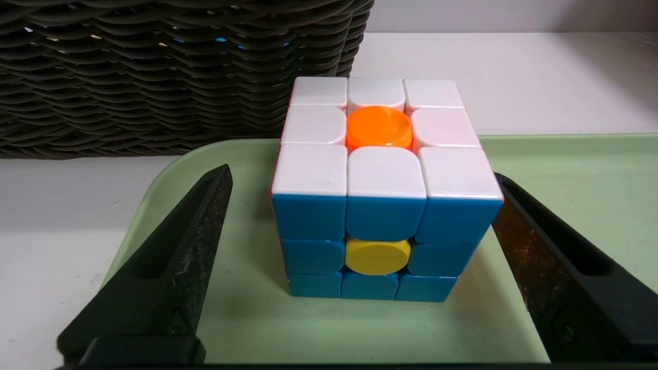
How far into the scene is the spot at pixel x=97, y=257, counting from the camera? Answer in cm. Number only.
13.4
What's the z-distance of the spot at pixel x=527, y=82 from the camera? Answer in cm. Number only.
23.2
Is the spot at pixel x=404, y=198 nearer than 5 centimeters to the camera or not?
No.
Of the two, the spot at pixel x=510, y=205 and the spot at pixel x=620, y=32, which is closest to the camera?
spot at pixel x=510, y=205
